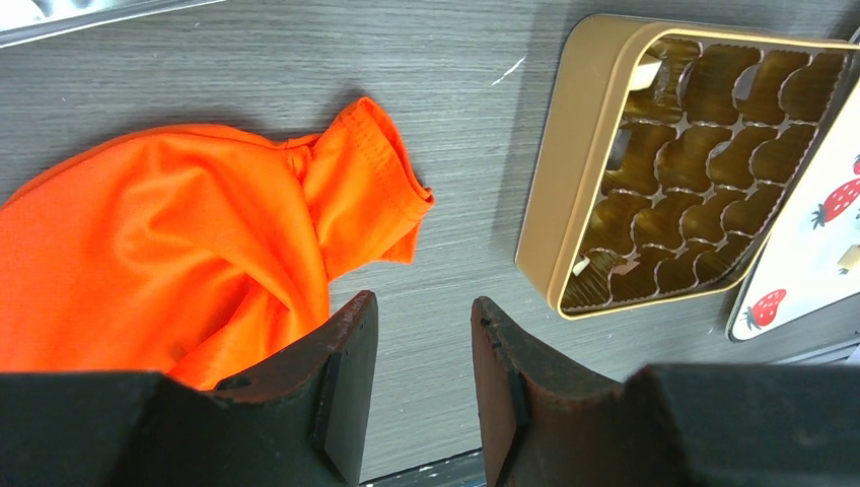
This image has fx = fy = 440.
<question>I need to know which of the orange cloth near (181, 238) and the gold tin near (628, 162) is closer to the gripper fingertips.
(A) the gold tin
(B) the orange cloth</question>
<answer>B</answer>
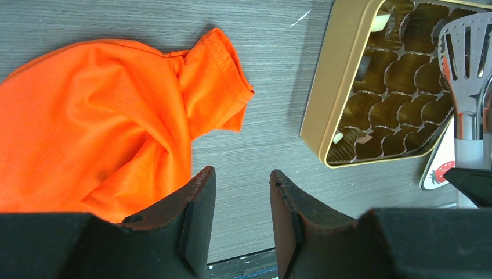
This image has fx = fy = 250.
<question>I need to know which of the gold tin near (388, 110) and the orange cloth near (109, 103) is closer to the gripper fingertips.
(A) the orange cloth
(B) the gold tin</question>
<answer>A</answer>
